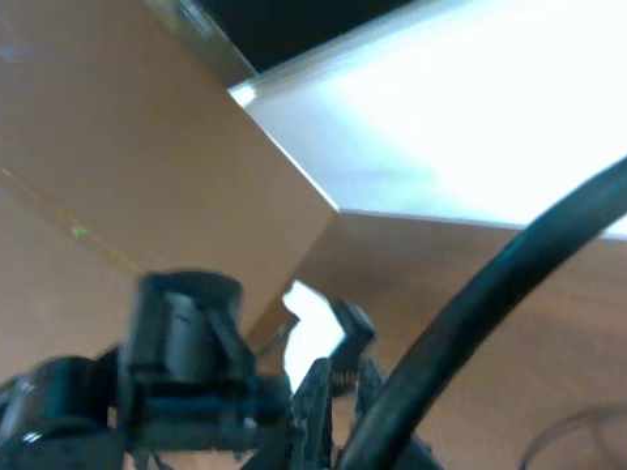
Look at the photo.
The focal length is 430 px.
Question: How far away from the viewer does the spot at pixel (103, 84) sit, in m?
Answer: 0.793 m

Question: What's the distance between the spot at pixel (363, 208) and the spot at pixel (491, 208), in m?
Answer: 0.379 m

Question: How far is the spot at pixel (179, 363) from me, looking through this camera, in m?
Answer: 0.268 m

